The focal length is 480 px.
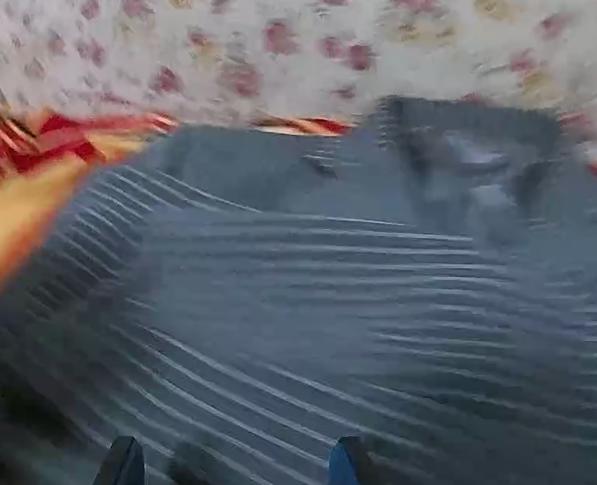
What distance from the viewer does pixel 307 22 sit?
34.9 centimetres

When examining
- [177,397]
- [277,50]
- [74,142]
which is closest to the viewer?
[177,397]

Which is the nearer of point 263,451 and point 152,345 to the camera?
point 263,451

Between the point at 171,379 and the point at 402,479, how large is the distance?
0.303ft

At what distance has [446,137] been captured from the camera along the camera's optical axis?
0.301 metres

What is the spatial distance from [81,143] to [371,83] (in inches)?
10.12

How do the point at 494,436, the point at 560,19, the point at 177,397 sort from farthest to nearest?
the point at 560,19
the point at 177,397
the point at 494,436

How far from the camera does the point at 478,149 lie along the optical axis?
0.292 meters

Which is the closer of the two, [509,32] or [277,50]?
[509,32]

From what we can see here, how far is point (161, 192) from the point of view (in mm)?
256

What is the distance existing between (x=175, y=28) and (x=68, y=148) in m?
0.147

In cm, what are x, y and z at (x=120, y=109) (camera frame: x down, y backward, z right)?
(-13.4, -43.2, -16.6)

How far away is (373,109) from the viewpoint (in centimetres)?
34.7

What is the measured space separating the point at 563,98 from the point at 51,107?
481 mm

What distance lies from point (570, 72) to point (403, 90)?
0.413ft

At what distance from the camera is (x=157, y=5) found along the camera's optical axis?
1.293 feet

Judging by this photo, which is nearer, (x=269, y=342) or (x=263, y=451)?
(x=263, y=451)

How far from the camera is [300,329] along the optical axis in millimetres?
188

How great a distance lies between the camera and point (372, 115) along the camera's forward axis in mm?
314

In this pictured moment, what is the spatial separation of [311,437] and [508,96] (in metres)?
0.274

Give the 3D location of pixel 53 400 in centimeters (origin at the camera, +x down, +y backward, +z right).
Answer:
(5.9, -16.1, -9.4)

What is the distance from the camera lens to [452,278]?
7.73 inches

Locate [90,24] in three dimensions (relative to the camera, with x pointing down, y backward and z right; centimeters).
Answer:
(-23.4, -42.5, -20.0)
